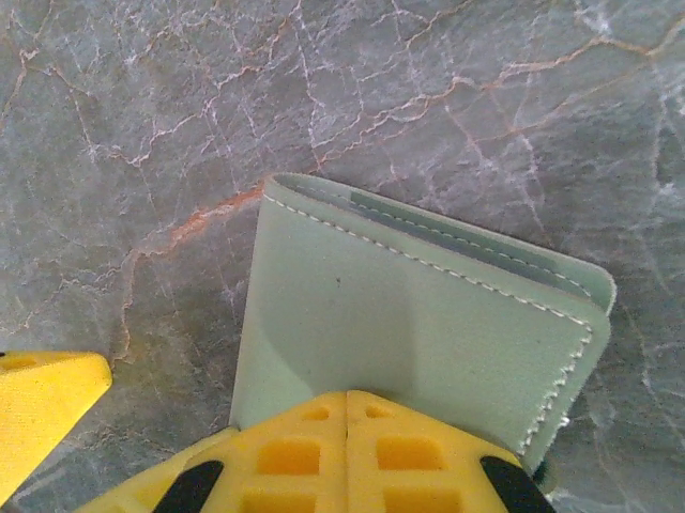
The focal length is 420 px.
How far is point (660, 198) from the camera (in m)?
0.07
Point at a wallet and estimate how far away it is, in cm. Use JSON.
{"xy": [465, 323], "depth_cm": 7.9}
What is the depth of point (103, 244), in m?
0.16
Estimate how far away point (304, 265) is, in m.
0.09
